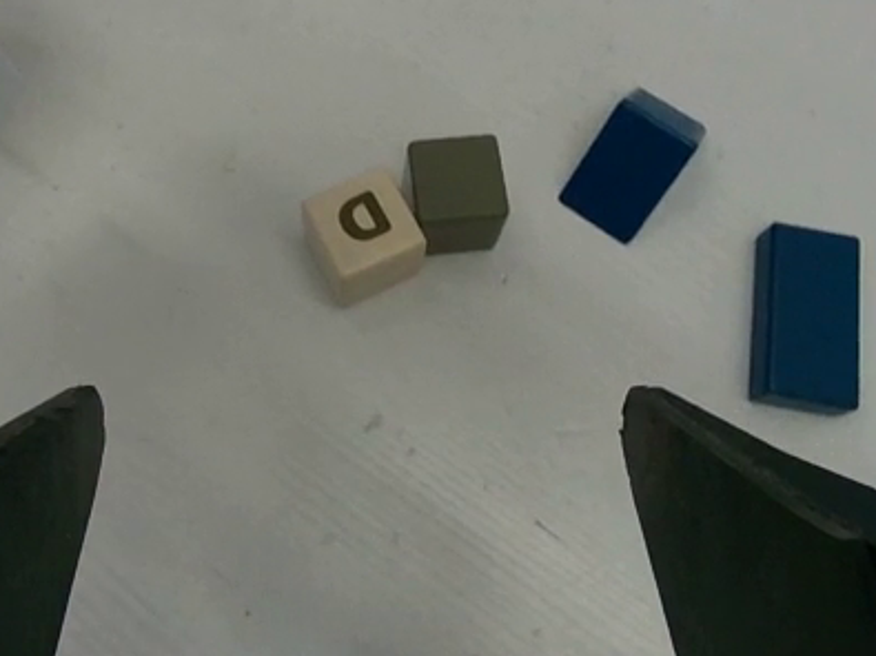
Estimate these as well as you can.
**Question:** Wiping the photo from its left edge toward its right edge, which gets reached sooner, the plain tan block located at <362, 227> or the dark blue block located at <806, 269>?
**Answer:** the plain tan block

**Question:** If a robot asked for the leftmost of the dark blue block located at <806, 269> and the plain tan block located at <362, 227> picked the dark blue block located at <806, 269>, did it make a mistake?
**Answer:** yes

